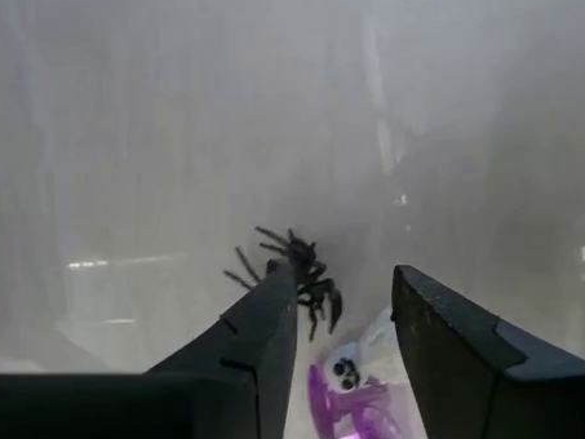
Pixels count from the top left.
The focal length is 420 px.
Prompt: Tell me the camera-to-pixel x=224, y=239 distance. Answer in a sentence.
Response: Relative to the camera, pixel x=224, y=239 sits at a depth of 136 millimetres.

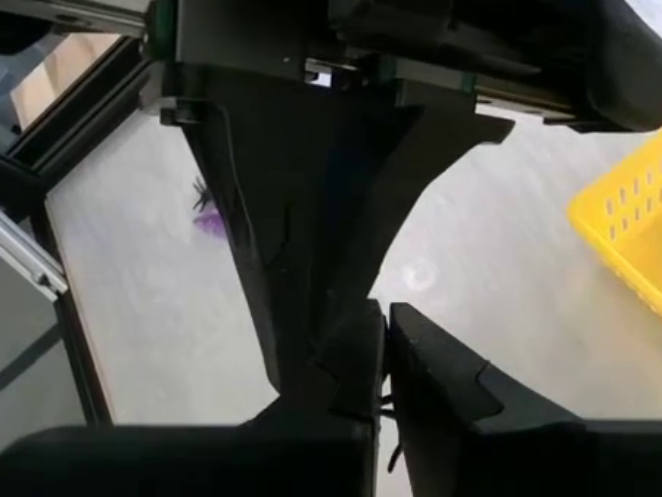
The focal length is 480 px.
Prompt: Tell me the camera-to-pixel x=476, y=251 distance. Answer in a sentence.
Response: Relative to the camera, pixel x=476, y=251 sits at a depth of 263 millimetres.

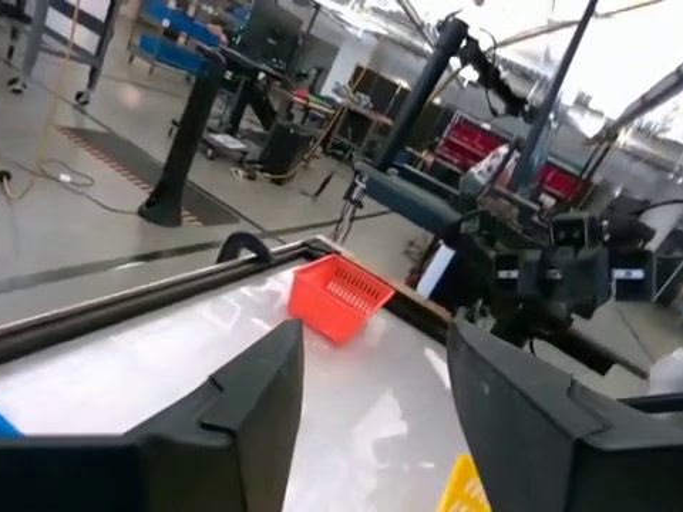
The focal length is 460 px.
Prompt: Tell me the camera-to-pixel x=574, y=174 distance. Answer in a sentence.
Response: Relative to the camera, pixel x=574, y=174 sits at a depth of 3992 millimetres.

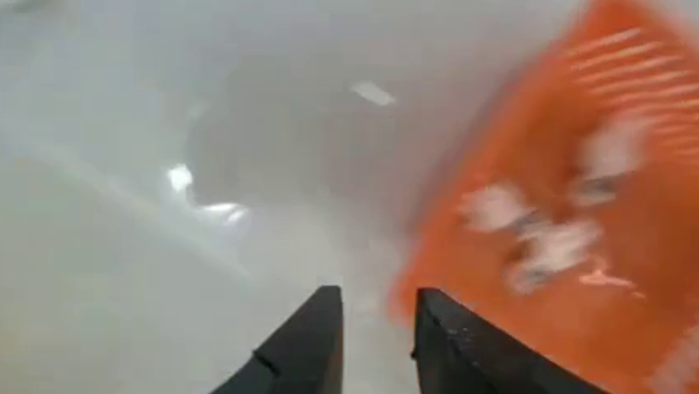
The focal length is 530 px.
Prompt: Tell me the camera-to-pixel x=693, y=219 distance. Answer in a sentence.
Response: Relative to the camera, pixel x=693, y=219 sits at a depth of 223 millimetres.

